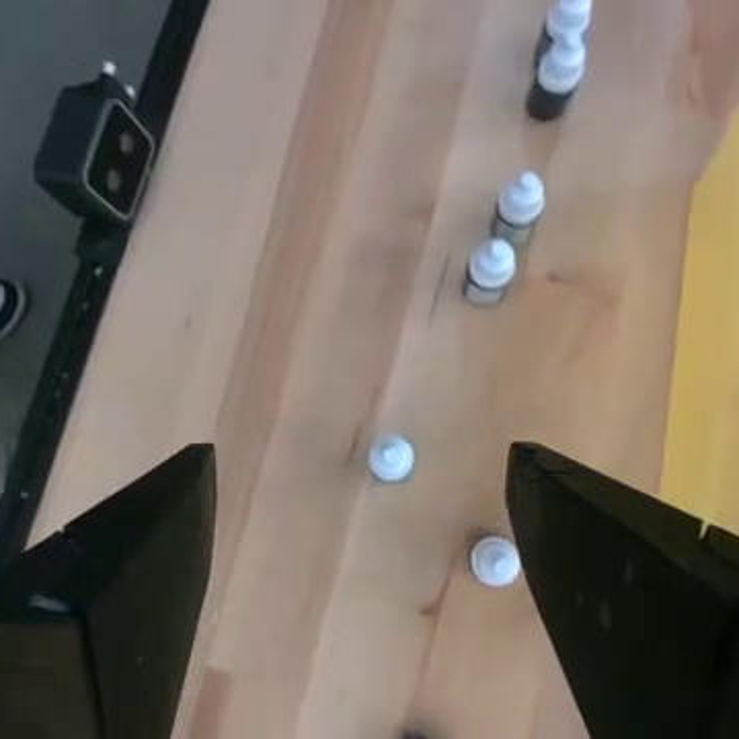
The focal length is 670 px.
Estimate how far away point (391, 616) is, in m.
0.281
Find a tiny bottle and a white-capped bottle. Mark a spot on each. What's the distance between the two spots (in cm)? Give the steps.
Tiny bottle: pixel (559, 72), depth ≈ 28.1 cm
White-capped bottle: pixel (518, 208), depth ≈ 27.0 cm
Difference across the image ≈ 6.4 cm
Depth difference = 28.1 - 27.0 = 1.1 cm
Straight-line distance = √(difference across the image² + depth difference²) = √(6.4² + 1.1²) = 6.5 cm
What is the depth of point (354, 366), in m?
0.303
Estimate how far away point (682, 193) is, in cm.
29.9
